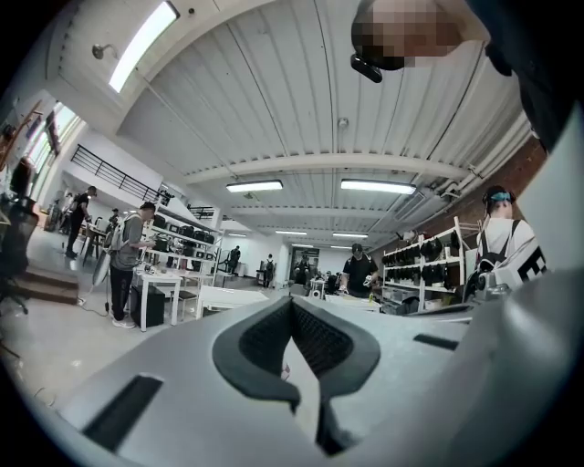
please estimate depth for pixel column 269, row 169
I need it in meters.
2.153 meters.
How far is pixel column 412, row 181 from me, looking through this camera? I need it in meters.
1.959 meters.
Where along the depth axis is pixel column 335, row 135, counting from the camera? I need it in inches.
62.0 inches.
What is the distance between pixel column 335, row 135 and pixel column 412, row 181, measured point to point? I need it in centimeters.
174.6 centimeters.
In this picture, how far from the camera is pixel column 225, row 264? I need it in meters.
4.553 meters.
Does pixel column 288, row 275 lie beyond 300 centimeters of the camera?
Yes.
